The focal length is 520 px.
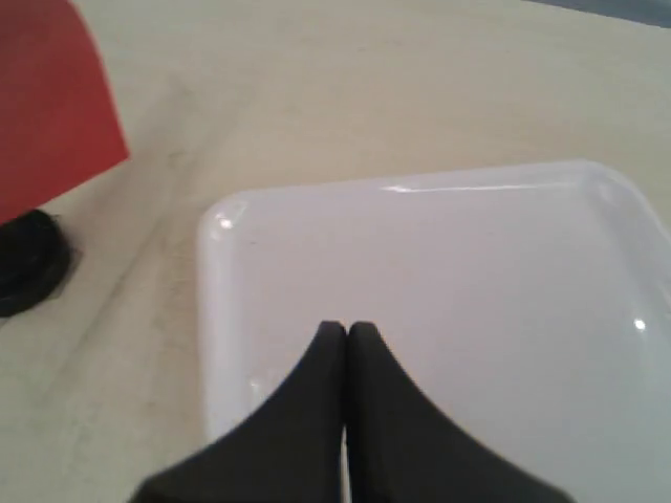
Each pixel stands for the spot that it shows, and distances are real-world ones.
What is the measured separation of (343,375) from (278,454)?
3.1 centimetres

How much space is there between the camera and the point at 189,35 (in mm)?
400

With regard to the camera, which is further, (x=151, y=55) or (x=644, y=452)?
(x=151, y=55)

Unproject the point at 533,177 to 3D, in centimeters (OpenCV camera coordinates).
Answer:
(12.8, -3.4, 33.3)

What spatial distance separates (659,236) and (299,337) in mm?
221

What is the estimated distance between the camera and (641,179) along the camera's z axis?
0.34 metres

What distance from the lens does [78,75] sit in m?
0.23

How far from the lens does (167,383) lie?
24.4cm

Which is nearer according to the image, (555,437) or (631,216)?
(555,437)

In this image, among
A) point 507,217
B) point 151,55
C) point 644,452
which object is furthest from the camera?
point 151,55

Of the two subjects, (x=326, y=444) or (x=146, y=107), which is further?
(x=146, y=107)

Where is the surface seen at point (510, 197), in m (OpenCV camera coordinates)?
(0.109, -0.021, 0.322)

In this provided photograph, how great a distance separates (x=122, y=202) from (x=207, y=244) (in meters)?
0.06

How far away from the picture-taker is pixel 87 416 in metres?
0.23

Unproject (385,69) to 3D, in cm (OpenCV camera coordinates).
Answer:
(3.9, -12.1, 39.1)

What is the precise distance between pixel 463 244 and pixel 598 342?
0.08 m

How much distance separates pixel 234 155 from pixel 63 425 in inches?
6.96

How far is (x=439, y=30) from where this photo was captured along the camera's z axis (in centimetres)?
42.2

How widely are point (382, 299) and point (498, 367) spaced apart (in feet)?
0.22

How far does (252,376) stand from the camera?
24.8 cm

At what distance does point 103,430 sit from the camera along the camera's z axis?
230 mm

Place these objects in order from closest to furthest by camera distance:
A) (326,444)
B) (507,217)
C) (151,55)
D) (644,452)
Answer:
(326,444) < (644,452) < (507,217) < (151,55)

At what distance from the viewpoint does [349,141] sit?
344 millimetres
